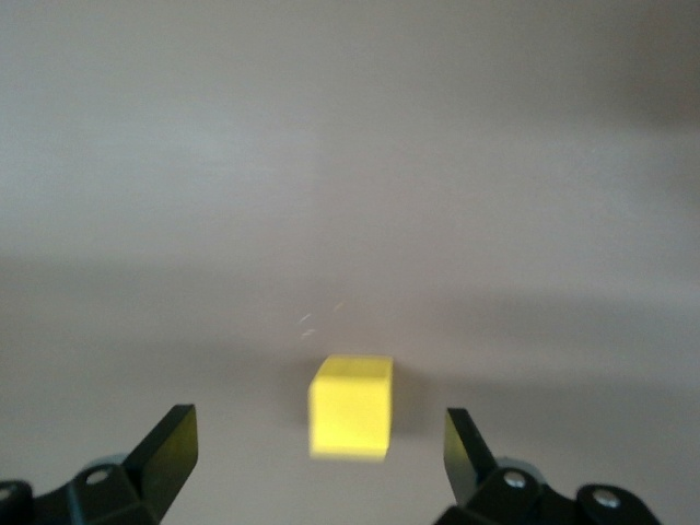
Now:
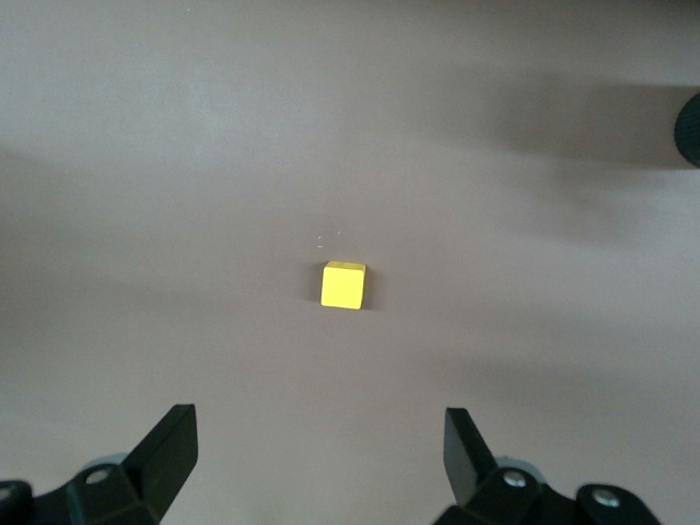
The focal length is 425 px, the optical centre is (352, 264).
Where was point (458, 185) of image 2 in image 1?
[550, 203]
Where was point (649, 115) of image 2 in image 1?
out of view
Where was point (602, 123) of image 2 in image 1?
out of view
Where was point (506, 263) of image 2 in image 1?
[656, 339]
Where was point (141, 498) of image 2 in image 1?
on the gripper
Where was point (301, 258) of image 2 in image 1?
[277, 356]
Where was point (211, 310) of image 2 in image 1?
hidden
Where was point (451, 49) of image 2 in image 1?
out of view
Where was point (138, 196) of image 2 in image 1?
[6, 270]
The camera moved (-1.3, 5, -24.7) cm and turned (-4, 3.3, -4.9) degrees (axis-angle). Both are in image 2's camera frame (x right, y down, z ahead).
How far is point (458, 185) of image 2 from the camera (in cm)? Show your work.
Match in image 1: (550, 203)
Lens distortion: small
Without the rotation = (550, 203) rotated by (4, -3.3, 4.9) degrees = (529, 190)
Disparity in x = 529 - 458 = 71 px
Pixels from centre = 529 - 352 = 177 px
Depth = (focal length * move right - pixels from centre * move ahead) / disparity = (425 * (-1.3) - 177 * (-24.7)) / 71 = (-552.5 - (-4371.9)) / 71 = 3819.4 / 71 = 53.8 cm
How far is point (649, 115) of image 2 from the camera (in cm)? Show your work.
Match in image 1: out of view, so can't triangulate
Estimated depth ~ 50.9 cm
